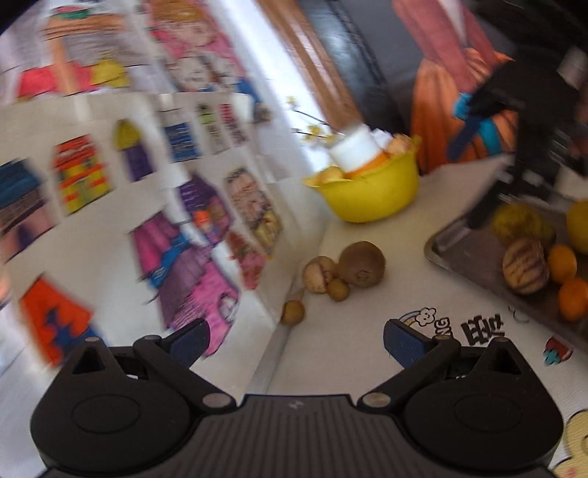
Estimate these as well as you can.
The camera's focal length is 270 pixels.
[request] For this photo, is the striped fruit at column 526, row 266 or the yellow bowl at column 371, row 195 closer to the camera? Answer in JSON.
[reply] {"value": "striped fruit"}
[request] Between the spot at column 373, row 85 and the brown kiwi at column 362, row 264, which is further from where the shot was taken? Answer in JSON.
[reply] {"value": "spot at column 373, row 85"}
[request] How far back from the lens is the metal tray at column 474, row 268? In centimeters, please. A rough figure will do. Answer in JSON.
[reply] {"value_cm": 24}
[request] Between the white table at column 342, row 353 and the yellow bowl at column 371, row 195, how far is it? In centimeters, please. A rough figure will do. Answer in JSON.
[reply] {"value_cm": 25}
